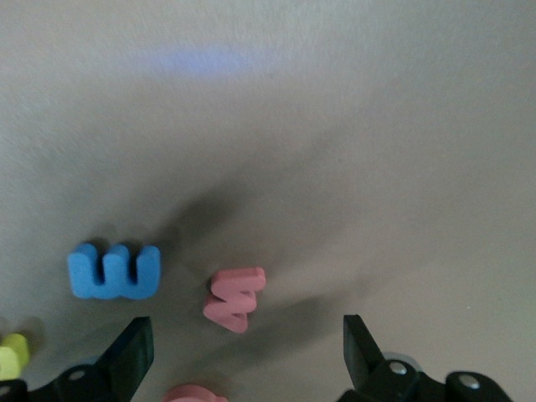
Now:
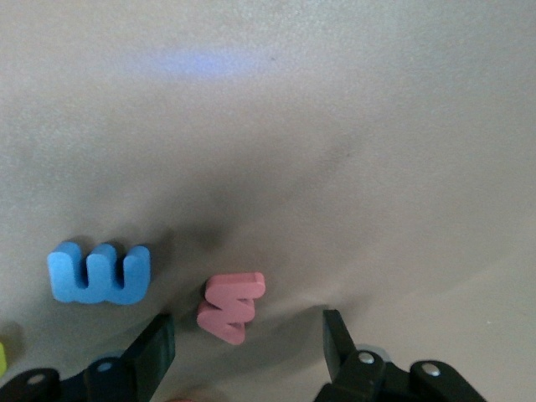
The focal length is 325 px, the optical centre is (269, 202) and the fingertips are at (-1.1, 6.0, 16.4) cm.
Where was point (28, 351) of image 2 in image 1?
[48, 343]
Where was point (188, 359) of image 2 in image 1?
[195, 347]
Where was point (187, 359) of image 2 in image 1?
[194, 348]
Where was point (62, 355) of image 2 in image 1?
[78, 346]
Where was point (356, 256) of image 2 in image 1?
[351, 247]
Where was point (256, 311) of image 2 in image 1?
[257, 302]
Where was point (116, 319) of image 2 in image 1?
[129, 312]
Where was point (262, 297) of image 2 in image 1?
[263, 289]
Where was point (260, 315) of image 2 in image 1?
[262, 304]
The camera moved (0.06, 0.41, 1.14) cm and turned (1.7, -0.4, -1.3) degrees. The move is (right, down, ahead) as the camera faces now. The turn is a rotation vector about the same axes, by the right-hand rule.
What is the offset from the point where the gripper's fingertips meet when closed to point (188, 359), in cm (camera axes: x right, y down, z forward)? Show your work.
In image 1: (195, 347)
Lens distortion: small
With the camera's turn undone = (195, 347) rotated by (-1.7, 0.4, 1.3) degrees = (193, 357)
Parallax in x = 193 − 188 = 5 px, too small to triangulate
Estimated depth ≈ 15.8 cm
Right of the camera = (x − centre x) × depth / focal length = (188 − 269) × 15.8 / 325 = -3.9 cm
Down from the camera = (y − centre y) × depth / focal length = (359 − 202) × 15.8 / 325 = 7.6 cm
From the fingertips = (right, down, depth) − fingertips = (-3.9, 7.6, 15.8) − (-1.1, 6.0, 16.4) = (-2.8, 1.6, -0.6) cm
Between the fingers? maybe
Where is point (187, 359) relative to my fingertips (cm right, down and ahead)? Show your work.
In image 1: (194, 348)
Lens distortion: small
With the camera's turn undone = (194, 348) rotated by (-1.7, 0.4, 1.3) degrees = (192, 358)
Parallax in x = 192 − 187 = 5 px, too small to triangulate
Estimated depth ≈ 15.8 cm
Right of the camera = (x − centre x) × depth / focal length = (187 − 269) × 15.8 / 325 = -4.0 cm
Down from the camera = (y − centre y) × depth / focal length = (359 − 202) × 15.8 / 325 = 7.6 cm
From the fingertips = (right, down, depth) − fingertips = (-4.0, 7.6, 15.8) − (-1.1, 6.0, 16.4) = (-2.9, 1.6, -0.6) cm
Between the fingers? maybe
